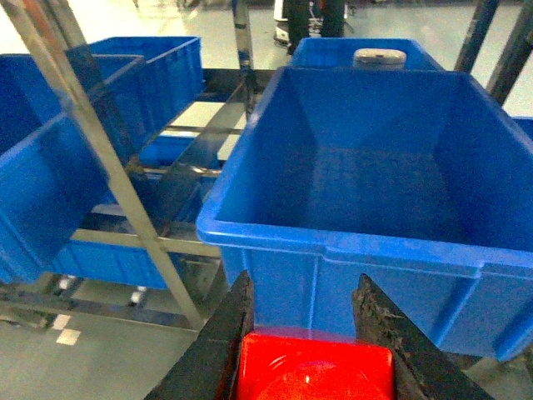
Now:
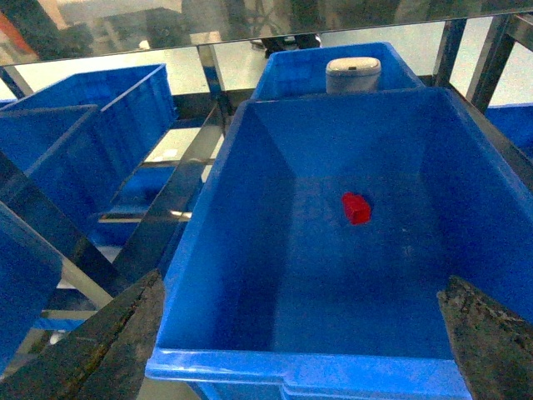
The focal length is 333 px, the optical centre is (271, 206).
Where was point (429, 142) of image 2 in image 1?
[446, 123]
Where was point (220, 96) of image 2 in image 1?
[248, 74]
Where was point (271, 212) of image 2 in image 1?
[293, 171]
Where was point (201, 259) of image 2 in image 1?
[244, 175]
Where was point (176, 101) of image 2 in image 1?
[206, 74]
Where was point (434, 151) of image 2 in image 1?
[450, 129]
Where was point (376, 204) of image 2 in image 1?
[391, 174]
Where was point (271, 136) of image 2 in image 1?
[301, 103]
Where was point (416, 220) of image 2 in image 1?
[428, 189]
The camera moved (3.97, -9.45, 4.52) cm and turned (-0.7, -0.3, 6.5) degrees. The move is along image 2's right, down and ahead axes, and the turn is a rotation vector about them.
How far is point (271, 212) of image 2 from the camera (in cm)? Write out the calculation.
Match in image 1: (293, 171)
Lens distortion: small
With the camera's turn undone = (293, 171) rotated by (0.7, 0.3, -6.5) degrees = (290, 165)
Shift in y = 165 - 212 = -47 px
Pixels from centre = 165 - 206 = -41 px
Depth = (focal length * move down - pixels from centre * move ahead) / shift = (333 * (-9.45) - (-41) * 4.52) / (-47) = (-3146.85 - (-185.32)) / (-47) = -2961.53 / (-47) = 63.0 cm
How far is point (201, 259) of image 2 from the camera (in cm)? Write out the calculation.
Match in image 1: (244, 175)
Lens distortion: small
With the camera's turn undone = (244, 175) rotated by (0.7, 0.3, -6.5) degrees = (242, 174)
Shift in y = 174 - 259 = -85 px
Pixels from centre = 174 - 206 = -32 px
Depth = (focal length * move down - pixels from centre * move ahead) / shift = (333 * (-9.45) - (-32) * 4.52) / (-85) = (-3146.85 - (-144.64)) / (-85) = -3002.21 / (-85) = 35.3 cm
